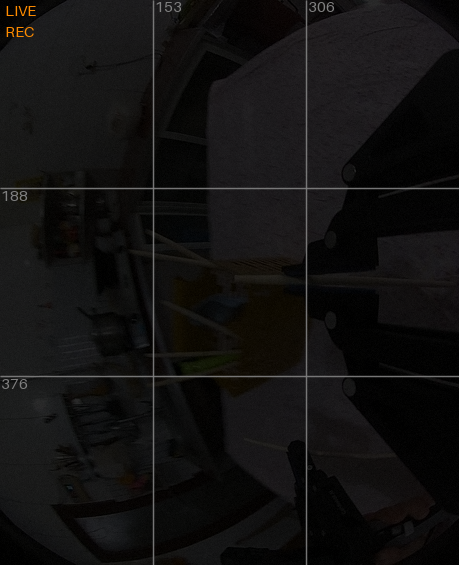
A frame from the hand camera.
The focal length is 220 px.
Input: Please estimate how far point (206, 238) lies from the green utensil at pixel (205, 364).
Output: ~118cm
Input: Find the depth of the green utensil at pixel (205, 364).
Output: ~27cm
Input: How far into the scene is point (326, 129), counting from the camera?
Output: ~22cm
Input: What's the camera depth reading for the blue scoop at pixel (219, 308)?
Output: ~26cm
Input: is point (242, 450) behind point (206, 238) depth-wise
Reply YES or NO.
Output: NO
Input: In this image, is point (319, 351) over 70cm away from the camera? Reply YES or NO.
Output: NO
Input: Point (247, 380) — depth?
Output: ~24cm
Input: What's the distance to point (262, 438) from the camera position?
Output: ~39cm
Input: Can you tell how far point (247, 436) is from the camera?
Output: ~43cm
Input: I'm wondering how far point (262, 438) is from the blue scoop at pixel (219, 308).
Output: ~35cm
